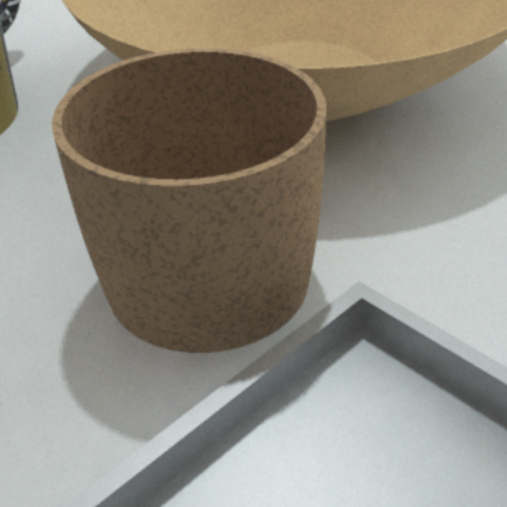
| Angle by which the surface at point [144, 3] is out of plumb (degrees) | 50 |
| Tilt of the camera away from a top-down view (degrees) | 51 |
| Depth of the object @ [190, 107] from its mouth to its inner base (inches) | 2.5 |
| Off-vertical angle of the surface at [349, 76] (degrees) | 26 |
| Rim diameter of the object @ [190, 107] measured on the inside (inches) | 3.0 |
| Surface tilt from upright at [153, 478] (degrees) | 0 |
